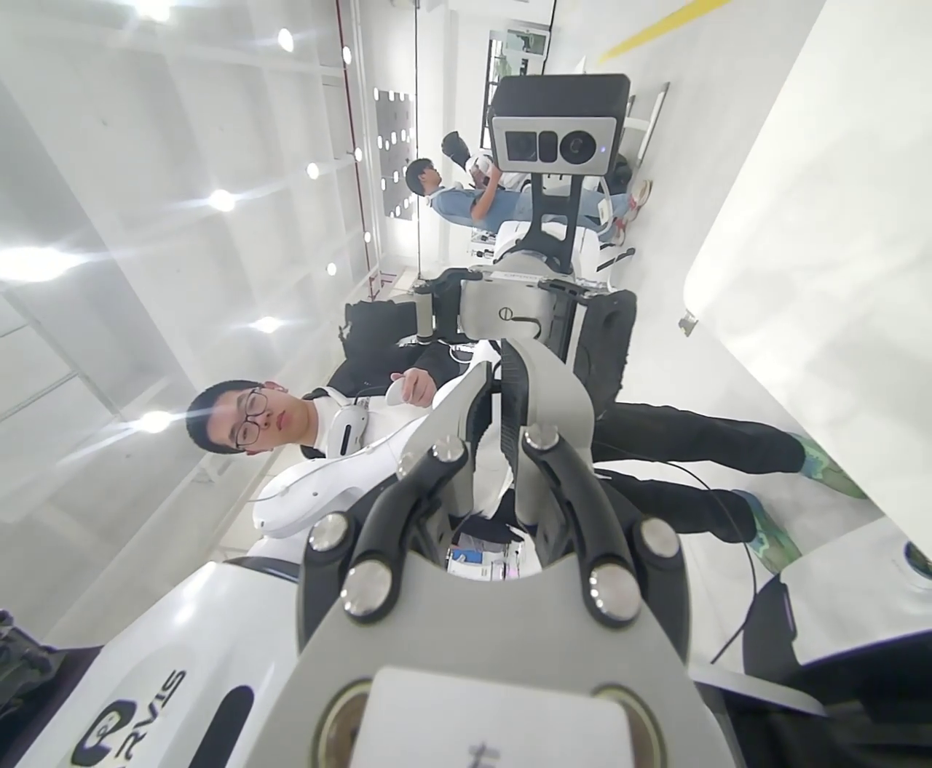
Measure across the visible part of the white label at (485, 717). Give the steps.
Physical size ≈ 3.5 cm
Edge pixels: (363, 717), (625, 717)
Size in pixels = 625 - 363 = 262 px
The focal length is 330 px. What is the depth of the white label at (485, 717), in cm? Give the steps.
Distance = focal length × physical size / size in pixels = 330 × 3.5 / 262 = 4.4 cm
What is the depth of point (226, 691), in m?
0.27
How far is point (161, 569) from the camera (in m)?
3.58
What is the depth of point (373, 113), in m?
5.70
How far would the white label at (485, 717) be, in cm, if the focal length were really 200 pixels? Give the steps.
Distance = focal length × physical size / size in pixels = 200 × 3.5 / 262 = 2.7 cm
